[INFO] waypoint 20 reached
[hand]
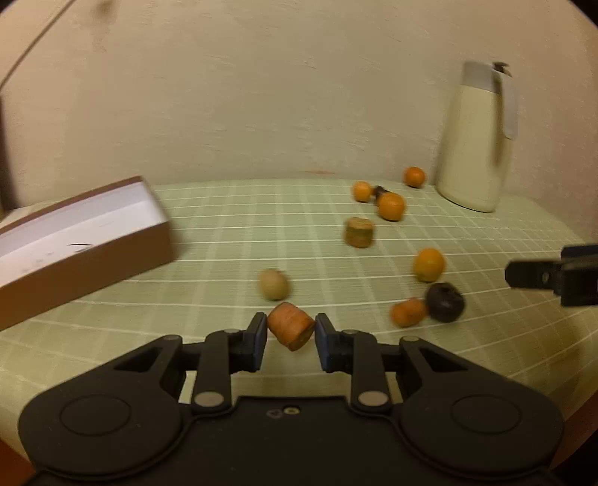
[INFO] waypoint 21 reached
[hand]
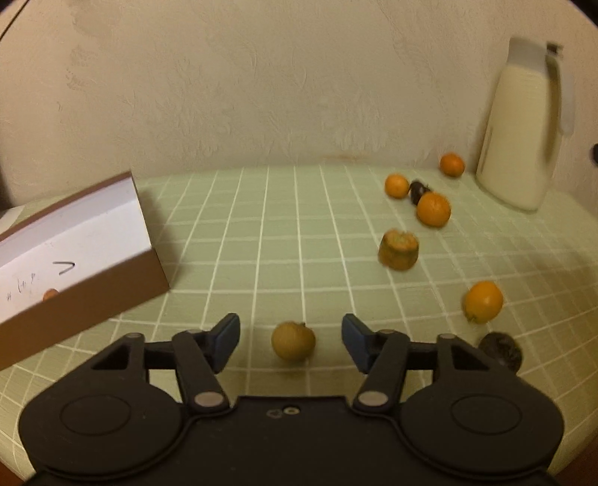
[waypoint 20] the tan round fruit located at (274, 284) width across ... 0.029 metres
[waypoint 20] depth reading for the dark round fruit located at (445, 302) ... 0.204 metres
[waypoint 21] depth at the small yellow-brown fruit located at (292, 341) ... 0.159 metres
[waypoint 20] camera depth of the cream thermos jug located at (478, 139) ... 0.352 metres
